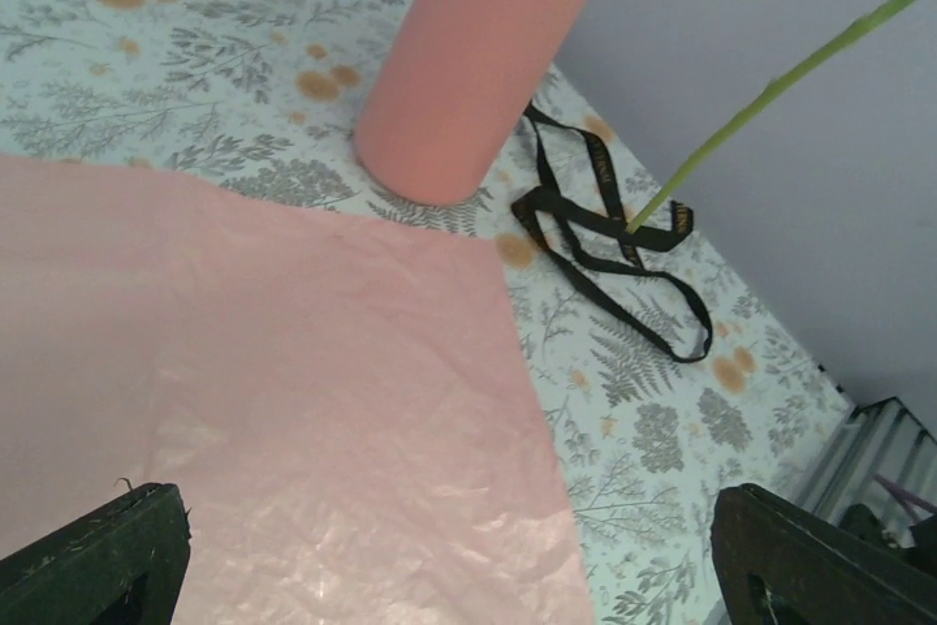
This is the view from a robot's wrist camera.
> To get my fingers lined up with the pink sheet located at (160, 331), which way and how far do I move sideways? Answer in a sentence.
The left-right offset of the pink sheet with respect to the end effector is 174 millimetres left.
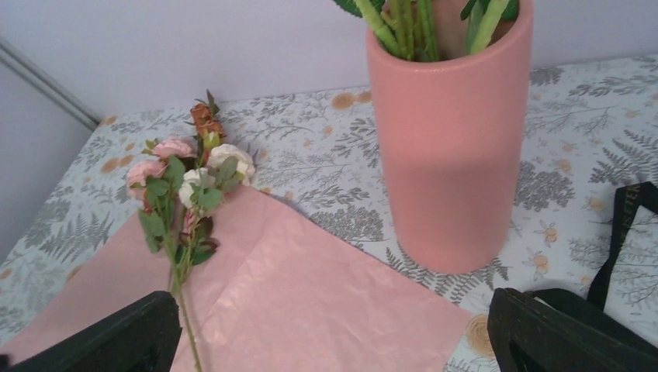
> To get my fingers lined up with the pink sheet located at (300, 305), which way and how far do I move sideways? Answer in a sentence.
The left-right offset of the pink sheet with respect to the end effector is 44 millimetres left.
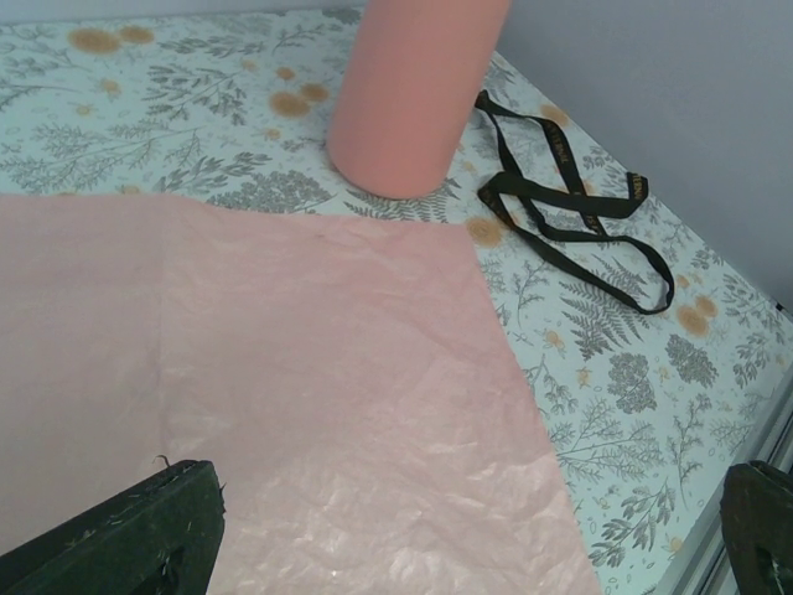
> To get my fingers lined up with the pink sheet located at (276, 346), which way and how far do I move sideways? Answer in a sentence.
The left-right offset of the pink sheet with respect to the end effector is 140 millimetres left.
